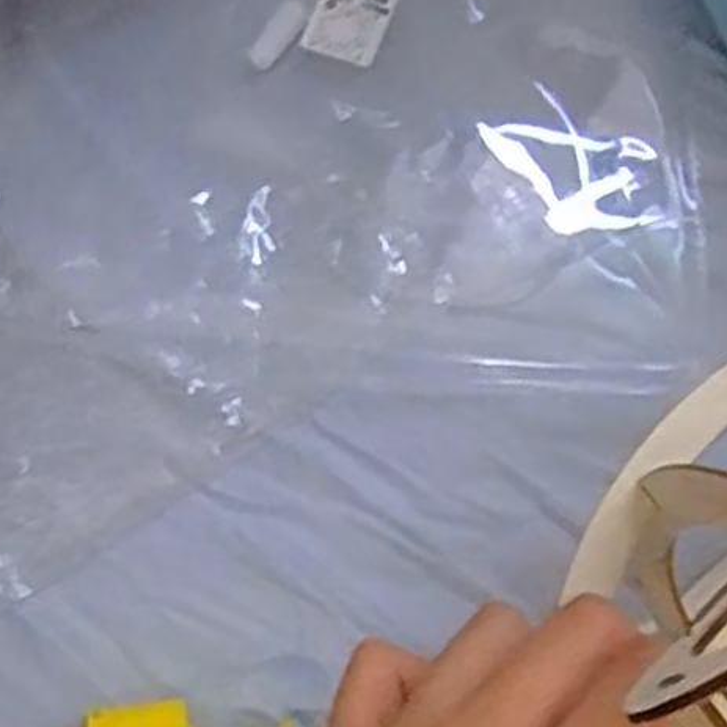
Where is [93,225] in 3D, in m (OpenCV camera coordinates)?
(-0.103, -0.052, 0.418)

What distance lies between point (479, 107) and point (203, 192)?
0.372 feet

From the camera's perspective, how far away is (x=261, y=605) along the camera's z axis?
15.07 inches

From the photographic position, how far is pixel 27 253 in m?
0.412

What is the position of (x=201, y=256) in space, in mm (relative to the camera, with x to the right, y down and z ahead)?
(-61, -40, 417)

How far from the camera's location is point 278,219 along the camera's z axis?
0.423m

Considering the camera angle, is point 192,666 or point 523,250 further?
point 523,250

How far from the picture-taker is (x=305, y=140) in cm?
43.1

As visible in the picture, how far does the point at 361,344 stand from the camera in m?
0.407

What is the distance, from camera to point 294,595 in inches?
15.12

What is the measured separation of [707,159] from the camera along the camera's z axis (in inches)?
17.31

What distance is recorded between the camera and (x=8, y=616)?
0.375 metres

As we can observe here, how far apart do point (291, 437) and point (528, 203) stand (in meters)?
0.125

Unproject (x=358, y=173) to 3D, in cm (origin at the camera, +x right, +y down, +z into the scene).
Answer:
(-0.2, -7.3, 42.8)

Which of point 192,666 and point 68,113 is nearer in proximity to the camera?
point 192,666

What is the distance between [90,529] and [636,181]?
0.238 m

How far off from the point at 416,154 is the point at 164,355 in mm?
124

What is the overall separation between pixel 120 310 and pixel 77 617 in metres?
0.108

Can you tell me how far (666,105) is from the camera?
445 mm

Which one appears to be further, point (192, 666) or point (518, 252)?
point (518, 252)

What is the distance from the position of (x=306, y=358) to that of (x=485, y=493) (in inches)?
3.08
